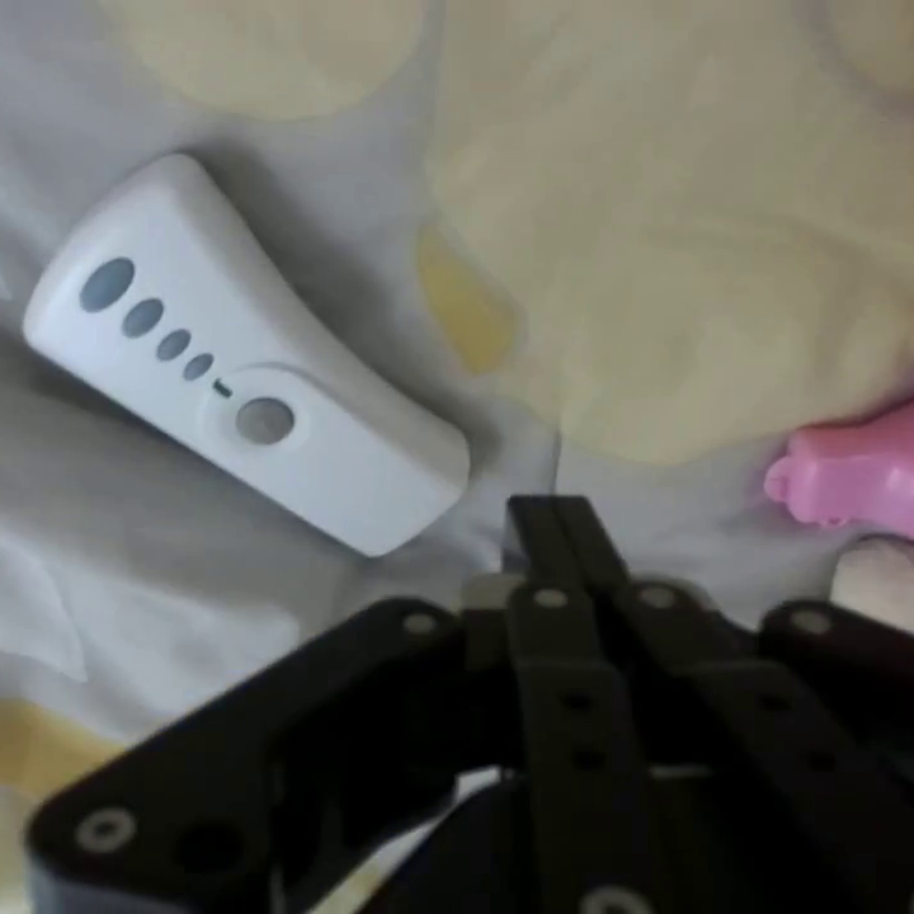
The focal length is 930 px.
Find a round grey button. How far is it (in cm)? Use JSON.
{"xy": [263, 414], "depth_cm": 24.5}
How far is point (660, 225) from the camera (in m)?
0.249
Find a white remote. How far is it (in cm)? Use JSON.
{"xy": [168, 315], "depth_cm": 23.0}
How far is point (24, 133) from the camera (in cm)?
22.3
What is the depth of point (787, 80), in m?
0.229
